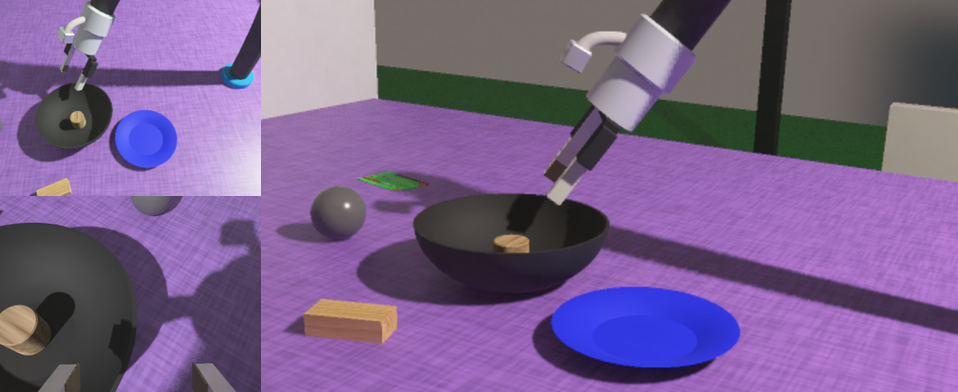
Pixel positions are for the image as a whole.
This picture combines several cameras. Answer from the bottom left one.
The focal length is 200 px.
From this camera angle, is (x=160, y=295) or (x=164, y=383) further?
(x=160, y=295)

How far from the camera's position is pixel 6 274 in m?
0.203

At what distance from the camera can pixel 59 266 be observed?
20.7 centimetres

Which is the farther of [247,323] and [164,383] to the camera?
[247,323]

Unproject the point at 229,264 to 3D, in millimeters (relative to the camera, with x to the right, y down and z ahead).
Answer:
(118, -35, 238)

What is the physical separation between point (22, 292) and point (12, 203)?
0.156 metres

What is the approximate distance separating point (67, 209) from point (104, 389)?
9.49 inches

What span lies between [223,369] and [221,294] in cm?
7.9

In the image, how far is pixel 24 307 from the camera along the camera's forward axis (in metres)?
0.165

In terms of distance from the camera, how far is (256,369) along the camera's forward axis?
18.1 cm

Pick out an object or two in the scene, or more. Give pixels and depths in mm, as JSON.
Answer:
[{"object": "cylinder", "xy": [22, 330], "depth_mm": 156}, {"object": "bowl", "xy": [58, 292], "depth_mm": 209}]

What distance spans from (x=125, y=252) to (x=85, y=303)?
8.3 centimetres

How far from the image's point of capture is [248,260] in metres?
0.242

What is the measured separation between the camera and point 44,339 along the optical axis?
175 mm

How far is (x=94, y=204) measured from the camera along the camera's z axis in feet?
0.937

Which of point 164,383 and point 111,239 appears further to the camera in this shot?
point 111,239

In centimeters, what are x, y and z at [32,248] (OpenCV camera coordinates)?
(-9.7, -4.5, 20.0)

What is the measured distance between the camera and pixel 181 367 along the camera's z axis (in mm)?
181
